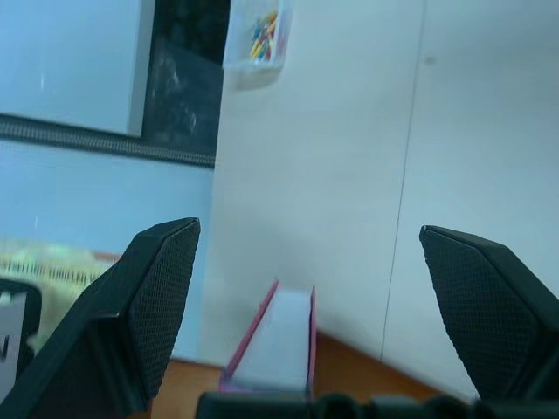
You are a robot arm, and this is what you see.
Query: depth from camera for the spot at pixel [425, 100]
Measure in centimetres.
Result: 30.8 centimetres.
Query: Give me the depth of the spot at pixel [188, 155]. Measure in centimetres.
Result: 78.0 centimetres.
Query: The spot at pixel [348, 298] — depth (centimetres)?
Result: 36.9 centimetres.
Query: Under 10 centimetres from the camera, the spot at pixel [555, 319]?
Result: Yes.
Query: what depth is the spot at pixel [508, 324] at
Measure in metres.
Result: 0.068 metres.
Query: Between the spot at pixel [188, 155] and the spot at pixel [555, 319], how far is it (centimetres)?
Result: 77.7 centimetres.
